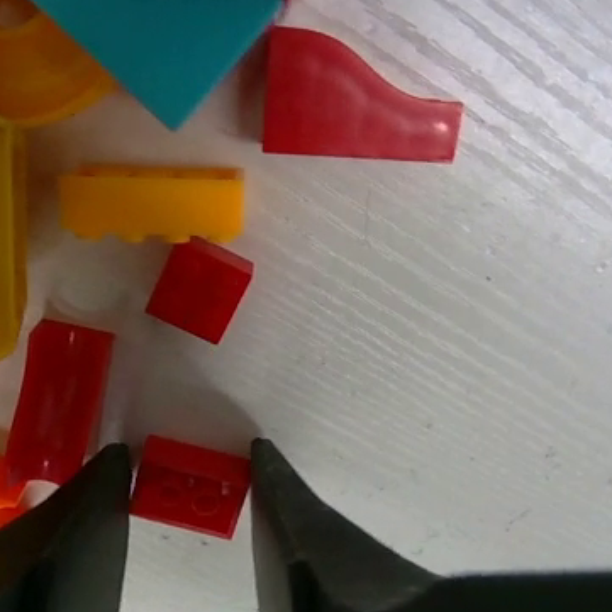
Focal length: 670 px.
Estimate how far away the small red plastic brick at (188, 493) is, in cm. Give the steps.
Real span ≈ 1.8 cm
Edges: (181, 526), (200, 446)
Span in the image = √((200 - 181)² + (526 - 446)²) = 82 px
Depth = focal length · real span / span in the image = 670 · 1.8 / 82 = 14.7 cm
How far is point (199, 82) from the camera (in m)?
0.077
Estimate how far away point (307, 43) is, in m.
0.104
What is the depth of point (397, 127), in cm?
10.9
